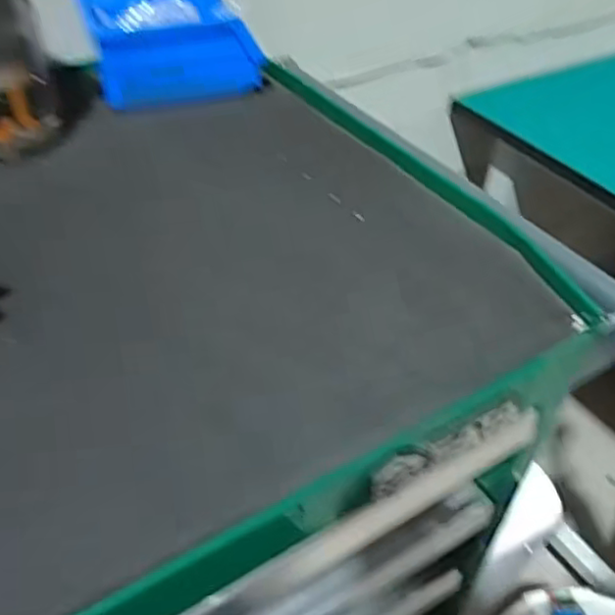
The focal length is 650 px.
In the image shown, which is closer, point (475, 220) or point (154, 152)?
point (475, 220)

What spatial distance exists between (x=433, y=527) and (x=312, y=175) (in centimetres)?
26.2

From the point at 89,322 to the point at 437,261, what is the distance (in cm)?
21.1

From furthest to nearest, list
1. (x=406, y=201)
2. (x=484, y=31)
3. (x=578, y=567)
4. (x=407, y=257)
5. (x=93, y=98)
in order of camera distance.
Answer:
(x=578, y=567) → (x=484, y=31) → (x=93, y=98) → (x=406, y=201) → (x=407, y=257)

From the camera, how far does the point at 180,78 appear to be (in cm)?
53.8

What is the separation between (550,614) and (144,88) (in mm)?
761

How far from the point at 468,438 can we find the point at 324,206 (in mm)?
188

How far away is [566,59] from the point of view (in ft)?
3.14

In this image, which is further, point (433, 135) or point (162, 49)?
point (433, 135)

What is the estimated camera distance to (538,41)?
91.1cm

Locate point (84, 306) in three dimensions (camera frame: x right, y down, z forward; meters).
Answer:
(-0.129, -0.001, 0.372)

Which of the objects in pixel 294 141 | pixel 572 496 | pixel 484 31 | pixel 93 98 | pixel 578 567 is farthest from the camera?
pixel 572 496

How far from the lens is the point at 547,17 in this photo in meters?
0.89

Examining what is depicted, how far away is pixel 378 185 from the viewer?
1.511 ft

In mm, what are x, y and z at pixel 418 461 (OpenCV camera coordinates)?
(55, 76, 323)

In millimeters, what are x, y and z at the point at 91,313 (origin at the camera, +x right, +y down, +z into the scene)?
(-124, 3, 370)

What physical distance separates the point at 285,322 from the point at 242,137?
196 millimetres

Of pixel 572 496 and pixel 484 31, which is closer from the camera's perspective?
pixel 484 31

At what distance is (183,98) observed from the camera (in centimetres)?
54.8

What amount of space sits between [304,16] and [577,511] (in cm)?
106.0

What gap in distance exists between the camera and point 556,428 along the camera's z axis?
1404mm

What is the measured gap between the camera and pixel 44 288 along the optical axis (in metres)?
0.38

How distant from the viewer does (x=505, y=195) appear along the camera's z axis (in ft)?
2.96
